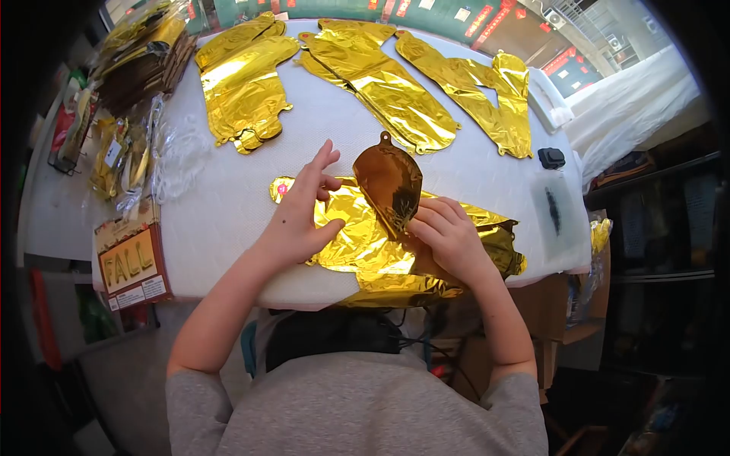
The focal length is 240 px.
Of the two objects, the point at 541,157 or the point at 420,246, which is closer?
the point at 420,246

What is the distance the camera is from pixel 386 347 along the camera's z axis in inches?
15.61

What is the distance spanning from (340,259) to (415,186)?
0.137 meters

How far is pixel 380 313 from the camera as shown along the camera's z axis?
470mm

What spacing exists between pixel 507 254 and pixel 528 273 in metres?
0.077

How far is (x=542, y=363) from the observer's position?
61.8 cm

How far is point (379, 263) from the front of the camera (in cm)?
32.5

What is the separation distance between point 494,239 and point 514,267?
72mm

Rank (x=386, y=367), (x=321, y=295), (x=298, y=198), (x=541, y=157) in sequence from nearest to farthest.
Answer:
(x=298, y=198)
(x=386, y=367)
(x=321, y=295)
(x=541, y=157)

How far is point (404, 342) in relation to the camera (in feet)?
1.510

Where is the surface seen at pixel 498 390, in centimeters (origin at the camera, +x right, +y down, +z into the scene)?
(19.9, 23.6, 27.8)

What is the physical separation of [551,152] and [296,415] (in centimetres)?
68.8

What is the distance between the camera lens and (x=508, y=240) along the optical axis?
0.379 m

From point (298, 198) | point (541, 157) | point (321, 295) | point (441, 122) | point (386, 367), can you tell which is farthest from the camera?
point (541, 157)

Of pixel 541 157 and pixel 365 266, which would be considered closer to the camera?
pixel 365 266

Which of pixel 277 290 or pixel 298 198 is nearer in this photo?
pixel 298 198

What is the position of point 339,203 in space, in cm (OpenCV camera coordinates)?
(-4.7, -5.5, 32.3)

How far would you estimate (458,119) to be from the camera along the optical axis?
38.5 cm

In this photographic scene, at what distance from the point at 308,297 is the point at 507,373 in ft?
1.165

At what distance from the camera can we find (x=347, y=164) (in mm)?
331

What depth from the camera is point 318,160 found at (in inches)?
10.12

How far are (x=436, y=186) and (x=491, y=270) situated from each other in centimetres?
16.0

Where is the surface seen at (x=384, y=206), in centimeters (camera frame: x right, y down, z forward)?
(1.6, -4.8, 31.3)
